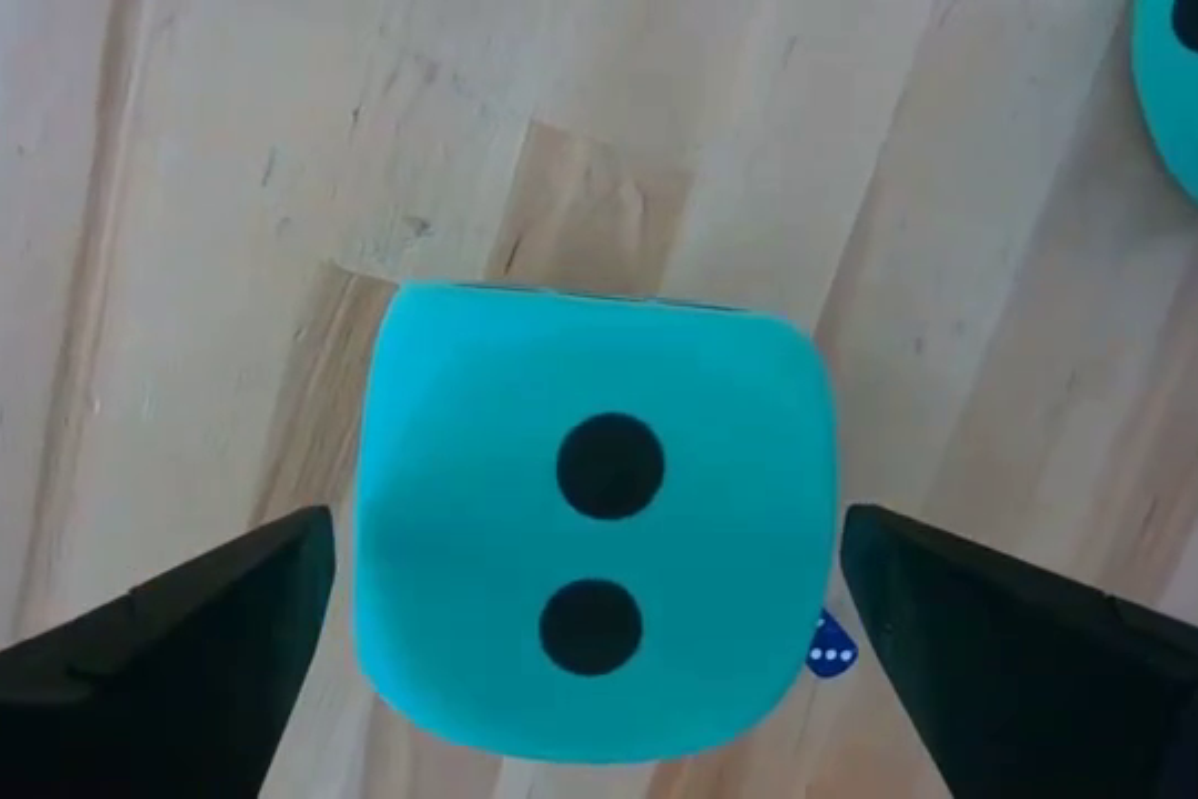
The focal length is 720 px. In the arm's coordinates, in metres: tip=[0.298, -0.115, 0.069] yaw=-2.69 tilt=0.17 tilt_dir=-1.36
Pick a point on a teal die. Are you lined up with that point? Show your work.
Teal die: at (589, 544)
Going straight down, the gripper lands at: (592, 525)
Error right in the image ≈ 0.000 m
Error up in the image ≈ -0.003 m
Image right, in the arm's axes = (cos(yaw), sin(yaw)) = (cos(-2.69), sin(-2.69)) = (-0.900, -0.436)
Image up, in the arm's axes = (-sin(yaw), cos(yaw)) = (0.436, -0.900)
Move = error right * image right + error up * image up = 0.000 * (-0.900, -0.436) + (-0.003) * (0.436, -0.900) = (-0.001, 0.003) m
Goal = tip + move = (0.298, -0.115) + (-0.001, 0.003) = (0.297, -0.112) m
Length of the move = sqrt((-0.001)^2 + 0.003^2) = 0.003 m
Lined up (within 0.02 m)? 0.003 < 0.02, so yes
